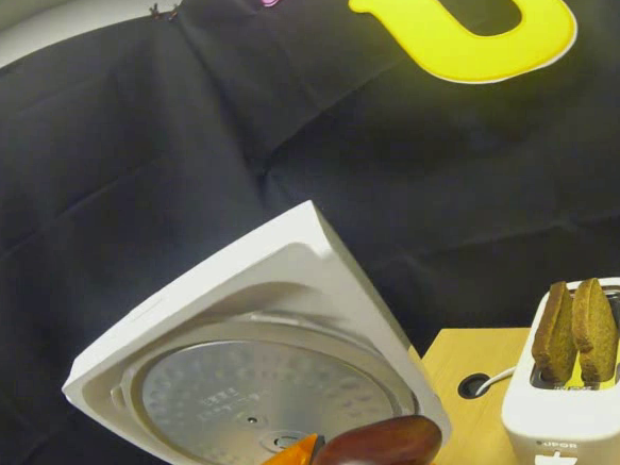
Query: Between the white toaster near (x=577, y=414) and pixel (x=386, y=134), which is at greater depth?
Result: Pixel (x=386, y=134) sits farther back.
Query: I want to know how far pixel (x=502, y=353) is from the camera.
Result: 42.6 cm from the camera.
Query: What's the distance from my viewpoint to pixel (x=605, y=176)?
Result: The camera is 30.0 cm from pixel (x=605, y=176).
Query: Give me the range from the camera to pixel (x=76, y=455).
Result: It's 63.7 cm away.
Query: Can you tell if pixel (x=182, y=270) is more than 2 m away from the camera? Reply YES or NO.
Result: NO
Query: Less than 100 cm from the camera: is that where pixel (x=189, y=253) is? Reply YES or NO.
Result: YES
